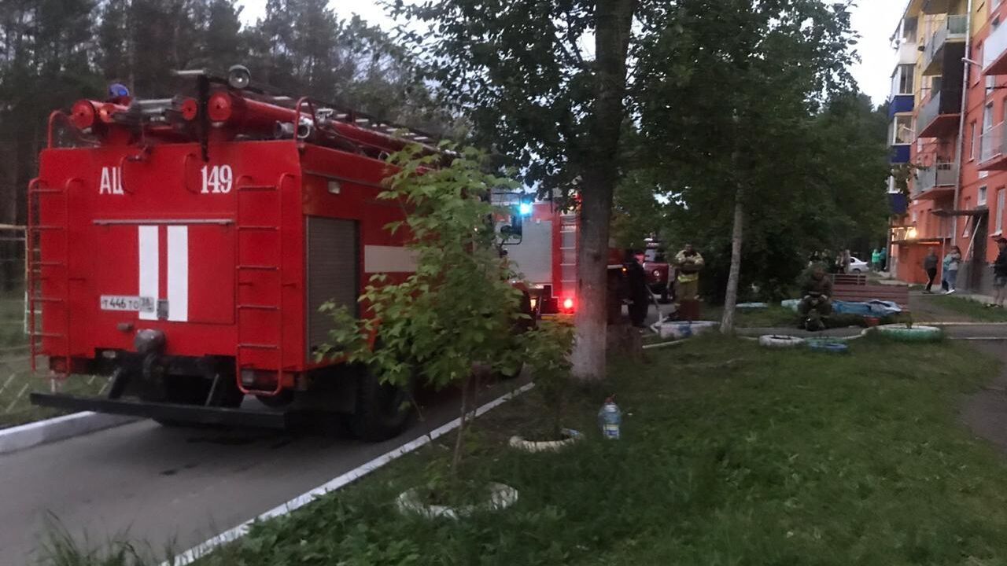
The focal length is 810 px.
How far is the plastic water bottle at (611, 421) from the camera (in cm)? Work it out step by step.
Opposite edges: (610, 397), (610, 439)
Actual size ≈ 34.0 cm
Size in the image = 439 − 397 = 42 px
Distance from the camera = focal length × actual size / size in the image = 810 × 34.0 / 42 = 655.7 cm
